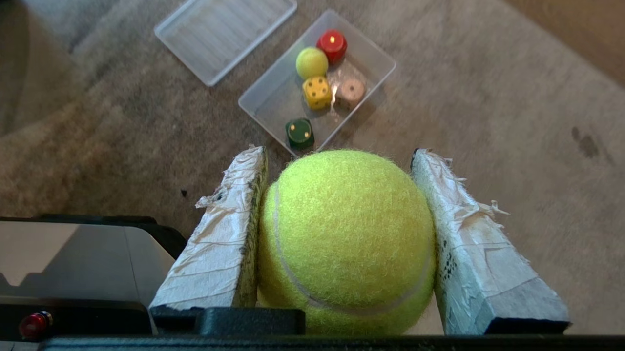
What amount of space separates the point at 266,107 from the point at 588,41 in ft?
2.42

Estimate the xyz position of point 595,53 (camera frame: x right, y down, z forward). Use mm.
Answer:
(635, -282, 697)

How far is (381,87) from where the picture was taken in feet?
2.22

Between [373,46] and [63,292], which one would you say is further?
[373,46]

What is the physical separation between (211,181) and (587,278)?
0.81 metres

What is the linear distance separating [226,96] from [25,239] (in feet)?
1.37

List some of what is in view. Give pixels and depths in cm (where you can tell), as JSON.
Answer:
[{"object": "box", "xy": [378, 54], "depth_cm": 63.5}, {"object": "tennis ball", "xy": [344, 243]}]

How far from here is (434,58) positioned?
2.255 ft

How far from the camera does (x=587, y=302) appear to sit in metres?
0.64

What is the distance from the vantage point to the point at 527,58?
692mm

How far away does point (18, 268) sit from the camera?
38.2 centimetres

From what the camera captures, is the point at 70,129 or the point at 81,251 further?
the point at 70,129

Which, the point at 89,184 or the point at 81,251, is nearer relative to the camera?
the point at 81,251

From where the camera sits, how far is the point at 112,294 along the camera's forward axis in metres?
0.38

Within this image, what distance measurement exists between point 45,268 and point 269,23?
597 mm

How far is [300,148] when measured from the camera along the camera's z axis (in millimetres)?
631

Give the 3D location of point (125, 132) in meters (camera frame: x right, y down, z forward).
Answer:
(-0.401, -0.098, 0.662)

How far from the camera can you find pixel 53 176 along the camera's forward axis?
2.132ft
